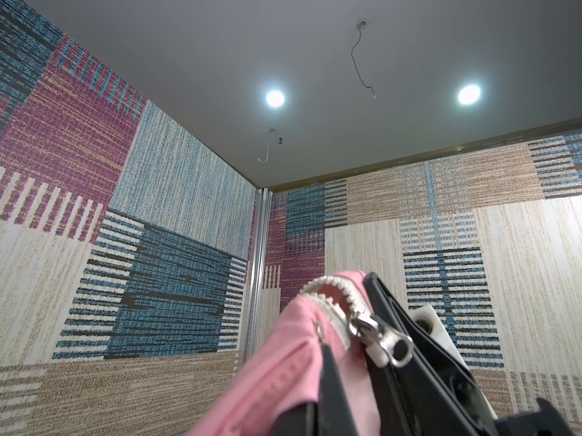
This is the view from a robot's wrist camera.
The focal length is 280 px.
* **front-most of the spot at pixel <515, 74>, the slider seen at <376, 339>:** the slider seen at <376, 339>
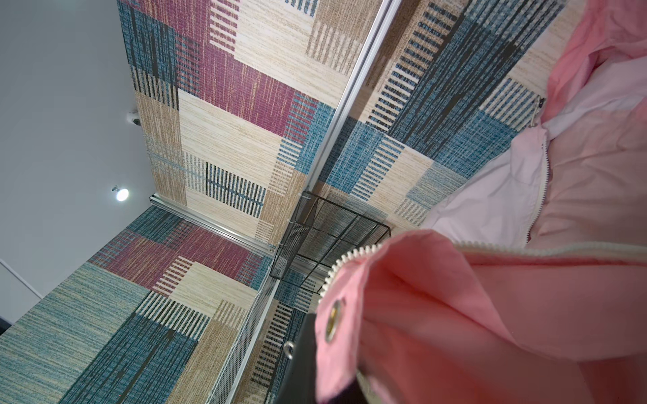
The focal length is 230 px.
* **front-most of the spot at pixel <435, 57>, the metal eyelet seen at <333, 320>:** the metal eyelet seen at <333, 320>
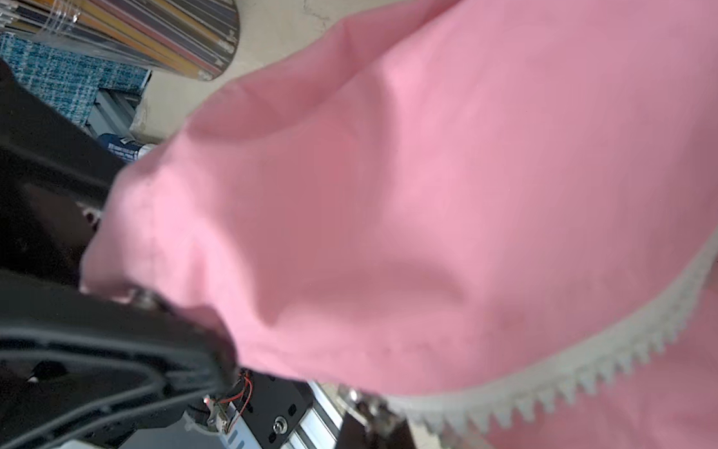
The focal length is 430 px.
* **front-most of the spot at pixel <59, 297>, the spot at pixel <162, 91>:** the spot at pixel <59, 297>
